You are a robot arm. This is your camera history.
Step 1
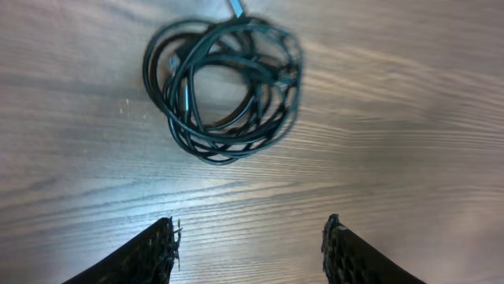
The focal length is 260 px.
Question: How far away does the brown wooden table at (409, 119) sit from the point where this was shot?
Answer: Estimated at 33.1 cm.

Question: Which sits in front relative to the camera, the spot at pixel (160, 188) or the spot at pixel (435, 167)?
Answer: I'd say the spot at pixel (160, 188).

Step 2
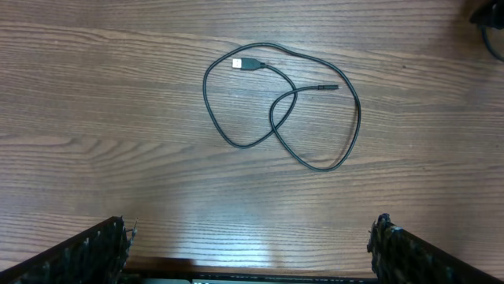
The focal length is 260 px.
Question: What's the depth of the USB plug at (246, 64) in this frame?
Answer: 37.3 cm from the camera.

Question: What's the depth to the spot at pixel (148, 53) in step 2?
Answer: Maybe 37.4 cm.

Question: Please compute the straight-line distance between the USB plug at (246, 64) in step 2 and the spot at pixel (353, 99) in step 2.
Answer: Somewhere around 17.3 cm.

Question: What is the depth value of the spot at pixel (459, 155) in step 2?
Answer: The spot at pixel (459, 155) in step 2 sits about 41.0 cm away.

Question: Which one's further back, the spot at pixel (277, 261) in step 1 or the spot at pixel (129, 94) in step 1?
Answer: The spot at pixel (277, 261) in step 1, it's more distant.

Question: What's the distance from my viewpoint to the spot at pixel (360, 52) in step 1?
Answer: 28.1 cm from the camera.

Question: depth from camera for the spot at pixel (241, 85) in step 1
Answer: Depth: 25.8 cm.

